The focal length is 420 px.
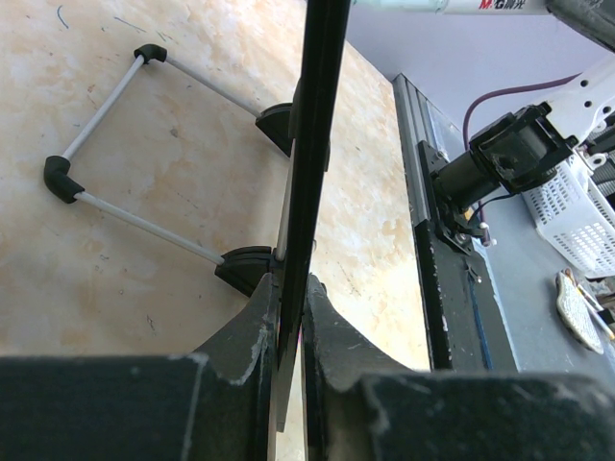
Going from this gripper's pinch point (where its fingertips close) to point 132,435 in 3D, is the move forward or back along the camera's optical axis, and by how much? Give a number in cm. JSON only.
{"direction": "back", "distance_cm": 11.4}

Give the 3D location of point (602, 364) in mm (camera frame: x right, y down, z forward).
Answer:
(471, 214, 677)

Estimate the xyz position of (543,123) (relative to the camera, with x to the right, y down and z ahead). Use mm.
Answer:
(259, -118, 465)

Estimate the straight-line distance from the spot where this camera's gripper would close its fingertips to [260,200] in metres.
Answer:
0.165

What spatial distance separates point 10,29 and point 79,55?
0.037 m

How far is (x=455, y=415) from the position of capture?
3.6 cm

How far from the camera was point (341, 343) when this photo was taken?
3.54 inches

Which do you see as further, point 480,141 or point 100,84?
point 480,141

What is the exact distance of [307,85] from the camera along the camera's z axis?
6.8 cm

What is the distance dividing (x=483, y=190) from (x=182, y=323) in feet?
1.417

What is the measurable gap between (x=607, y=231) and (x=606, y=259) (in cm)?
8.7

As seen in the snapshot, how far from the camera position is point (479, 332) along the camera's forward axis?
428 millimetres

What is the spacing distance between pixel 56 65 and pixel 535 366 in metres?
0.546

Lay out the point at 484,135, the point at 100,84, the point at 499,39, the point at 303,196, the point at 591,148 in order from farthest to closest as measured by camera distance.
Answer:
the point at 591,148 → the point at 499,39 → the point at 484,135 → the point at 100,84 → the point at 303,196

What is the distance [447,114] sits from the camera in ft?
2.723

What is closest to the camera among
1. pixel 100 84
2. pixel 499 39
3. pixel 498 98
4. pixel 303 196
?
pixel 303 196

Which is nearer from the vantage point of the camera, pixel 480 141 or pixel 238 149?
pixel 238 149

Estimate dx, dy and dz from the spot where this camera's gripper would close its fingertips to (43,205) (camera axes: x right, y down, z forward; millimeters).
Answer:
(-119, -31, 42)

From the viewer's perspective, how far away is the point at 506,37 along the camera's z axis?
0.719m

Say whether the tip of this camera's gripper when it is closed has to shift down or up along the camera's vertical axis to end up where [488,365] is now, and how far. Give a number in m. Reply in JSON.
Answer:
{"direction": "down", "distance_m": 0.110}

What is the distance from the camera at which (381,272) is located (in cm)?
37.2

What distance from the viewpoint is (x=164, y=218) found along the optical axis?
0.779 feet

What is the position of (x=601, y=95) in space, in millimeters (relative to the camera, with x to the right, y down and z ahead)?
(307, -141, 444)

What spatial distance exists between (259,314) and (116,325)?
0.112m

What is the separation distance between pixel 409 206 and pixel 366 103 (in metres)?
0.170

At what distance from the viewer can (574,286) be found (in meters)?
0.740

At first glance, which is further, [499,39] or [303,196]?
[499,39]
